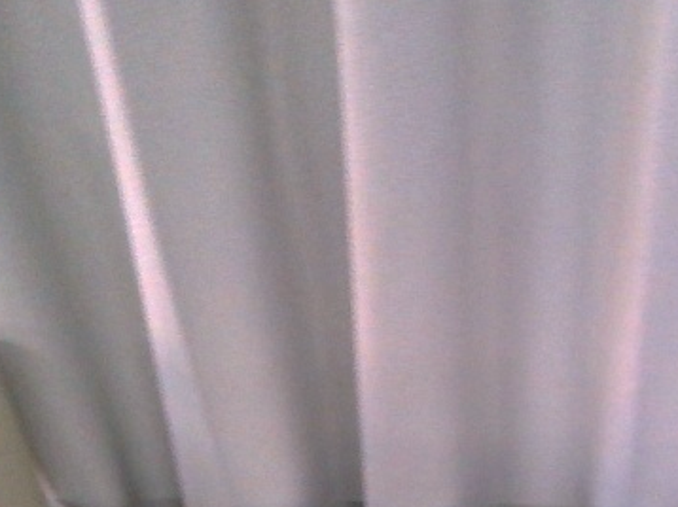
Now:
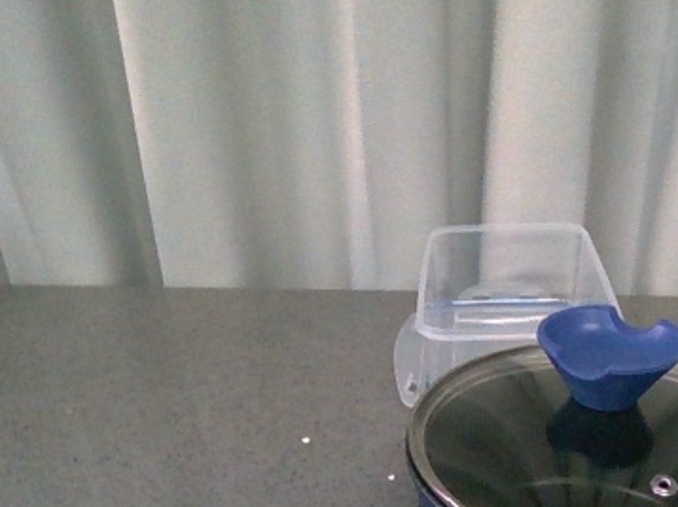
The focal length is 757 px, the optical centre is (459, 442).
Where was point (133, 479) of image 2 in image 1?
out of view
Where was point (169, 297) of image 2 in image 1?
out of view
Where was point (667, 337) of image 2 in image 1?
out of view
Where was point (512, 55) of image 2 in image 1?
out of view
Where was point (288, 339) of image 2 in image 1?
out of view
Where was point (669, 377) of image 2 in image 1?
out of view
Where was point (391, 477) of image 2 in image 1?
out of view
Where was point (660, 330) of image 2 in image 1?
out of view
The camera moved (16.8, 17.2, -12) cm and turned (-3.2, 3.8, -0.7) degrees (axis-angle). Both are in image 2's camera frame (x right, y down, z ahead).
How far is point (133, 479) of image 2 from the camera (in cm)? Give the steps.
Same point in image 1: out of view, so can't triangulate
Depth ≈ 45.4 cm
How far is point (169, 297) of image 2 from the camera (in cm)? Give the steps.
Same point in image 1: out of view, so can't triangulate
Depth ≈ 69.3 cm
